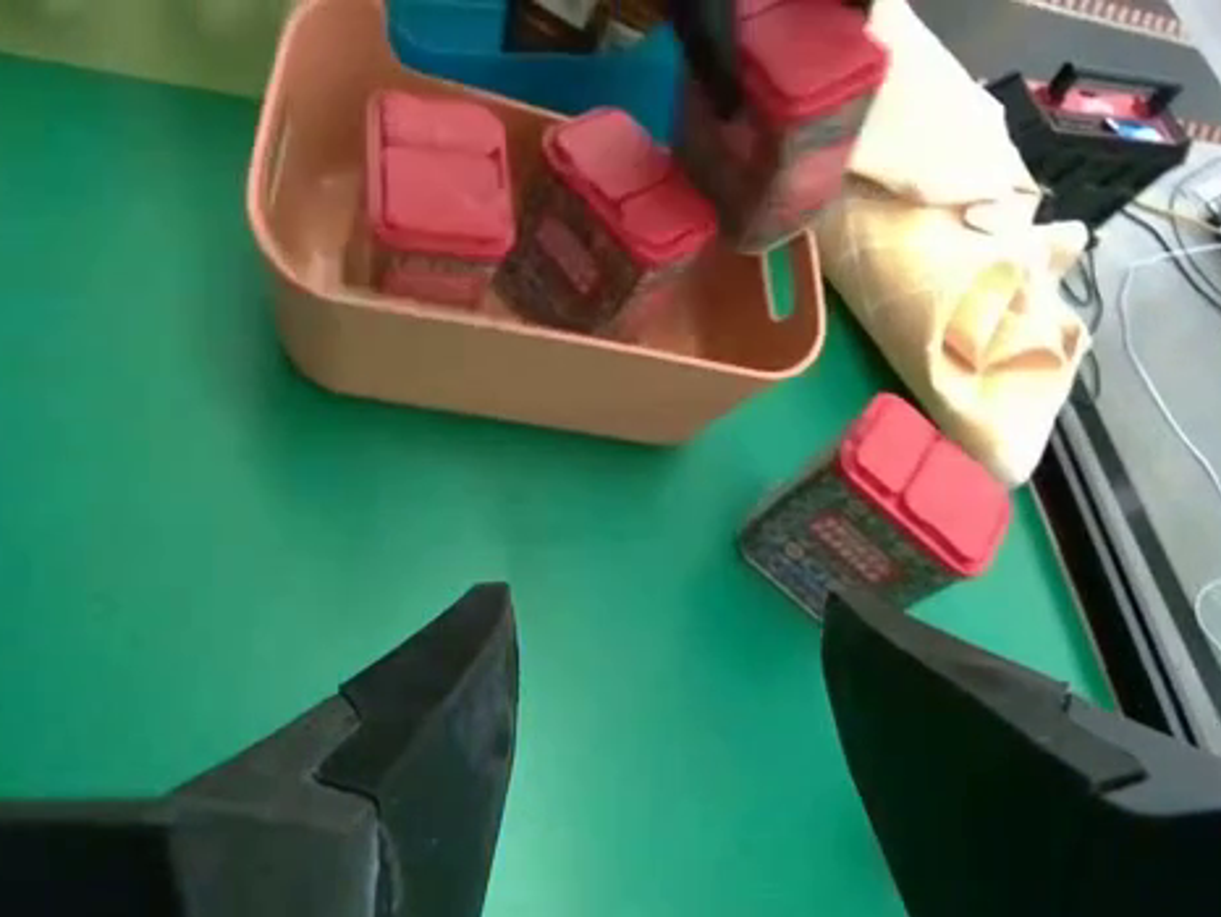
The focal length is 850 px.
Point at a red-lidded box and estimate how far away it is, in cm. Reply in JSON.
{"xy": [881, 520], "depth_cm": 29.9}
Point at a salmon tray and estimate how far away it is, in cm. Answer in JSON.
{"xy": [341, 331], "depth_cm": 27.3}
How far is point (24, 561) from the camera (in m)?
0.264
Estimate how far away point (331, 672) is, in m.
0.282
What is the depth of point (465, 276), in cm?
28.4
